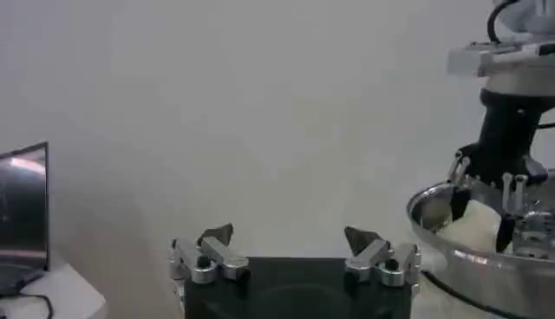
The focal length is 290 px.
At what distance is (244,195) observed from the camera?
0.72 metres

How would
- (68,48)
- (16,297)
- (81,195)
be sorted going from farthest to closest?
(81,195) → (68,48) → (16,297)

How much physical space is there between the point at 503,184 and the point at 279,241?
1.694 ft

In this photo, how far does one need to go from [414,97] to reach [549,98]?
0.35m

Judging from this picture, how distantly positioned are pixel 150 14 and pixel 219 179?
16.23 inches

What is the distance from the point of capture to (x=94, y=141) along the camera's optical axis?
724 mm

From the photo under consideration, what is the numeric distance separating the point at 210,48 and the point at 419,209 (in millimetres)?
540

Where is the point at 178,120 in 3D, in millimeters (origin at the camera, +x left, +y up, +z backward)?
(237, 96, -695)

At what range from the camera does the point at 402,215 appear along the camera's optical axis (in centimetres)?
69.5

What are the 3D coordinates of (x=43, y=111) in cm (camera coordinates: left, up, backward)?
(58.4, 12.2, -71.6)

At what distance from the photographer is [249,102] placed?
2.196 ft

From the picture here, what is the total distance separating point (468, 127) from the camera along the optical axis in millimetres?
625

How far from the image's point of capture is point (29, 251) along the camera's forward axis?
55.4 cm

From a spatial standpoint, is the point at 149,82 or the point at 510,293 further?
the point at 149,82

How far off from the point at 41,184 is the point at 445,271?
0.70 metres

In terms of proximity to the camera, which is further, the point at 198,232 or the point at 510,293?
the point at 198,232

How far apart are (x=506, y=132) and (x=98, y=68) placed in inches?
31.38

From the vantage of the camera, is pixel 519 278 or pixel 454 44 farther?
pixel 454 44

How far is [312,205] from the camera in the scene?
711 millimetres

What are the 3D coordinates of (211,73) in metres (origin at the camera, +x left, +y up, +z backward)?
(0.149, 0.200, -0.662)

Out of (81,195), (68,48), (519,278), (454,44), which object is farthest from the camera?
(81,195)

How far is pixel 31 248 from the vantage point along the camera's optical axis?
1.812 ft

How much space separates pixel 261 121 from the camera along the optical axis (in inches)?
26.65
